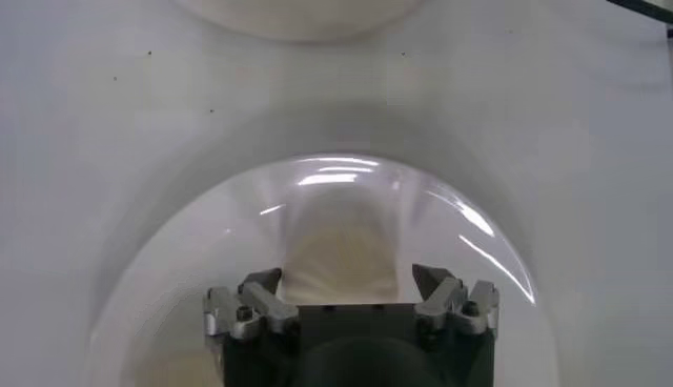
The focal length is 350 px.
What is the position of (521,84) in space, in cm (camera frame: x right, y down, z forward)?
(15.4, -9.7, 29.0)

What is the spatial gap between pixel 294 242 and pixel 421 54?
0.181 metres

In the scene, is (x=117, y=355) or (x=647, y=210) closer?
(x=117, y=355)

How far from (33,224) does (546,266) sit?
384 millimetres

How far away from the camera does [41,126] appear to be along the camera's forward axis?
0.785 feet

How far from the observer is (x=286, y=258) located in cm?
24.8

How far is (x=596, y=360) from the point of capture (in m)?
0.283

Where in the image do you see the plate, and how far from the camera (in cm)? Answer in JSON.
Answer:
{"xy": [473, 247], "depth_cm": 25.9}

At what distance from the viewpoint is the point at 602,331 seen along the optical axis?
0.285 metres

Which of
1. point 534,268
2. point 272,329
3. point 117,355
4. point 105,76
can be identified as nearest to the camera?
point 272,329

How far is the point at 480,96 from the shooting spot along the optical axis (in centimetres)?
28.5

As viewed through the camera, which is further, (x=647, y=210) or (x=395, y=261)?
(x=647, y=210)

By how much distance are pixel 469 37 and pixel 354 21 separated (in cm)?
9.8

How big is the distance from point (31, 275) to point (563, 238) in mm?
399

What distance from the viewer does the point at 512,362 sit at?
0.263m

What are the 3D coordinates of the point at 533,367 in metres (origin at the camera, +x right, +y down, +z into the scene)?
(0.149, 0.128, 0.261)

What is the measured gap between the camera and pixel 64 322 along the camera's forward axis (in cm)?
23.3

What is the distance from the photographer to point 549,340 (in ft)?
0.851
